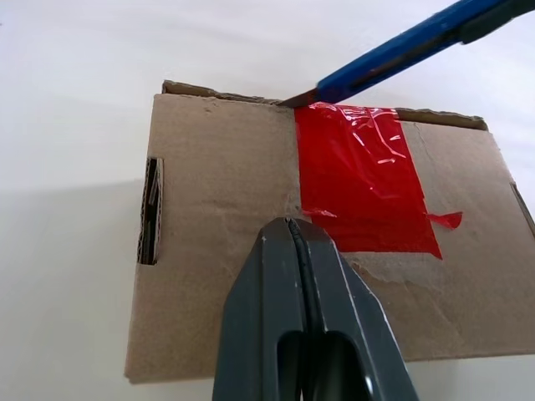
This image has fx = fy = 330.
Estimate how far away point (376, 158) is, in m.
0.121
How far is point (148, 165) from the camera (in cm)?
10.2
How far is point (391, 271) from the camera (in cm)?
10.2
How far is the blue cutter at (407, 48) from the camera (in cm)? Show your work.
Actual size ≈ 1.2 cm
Endpoints: (400, 33), (415, 64)
Size in pixels = √((415 − 400)² + (64 − 33)²) = 34 px
Distance from the camera = focal length × actual size / size in pixels = 330 × 1.2 / 34 = 11.6 cm
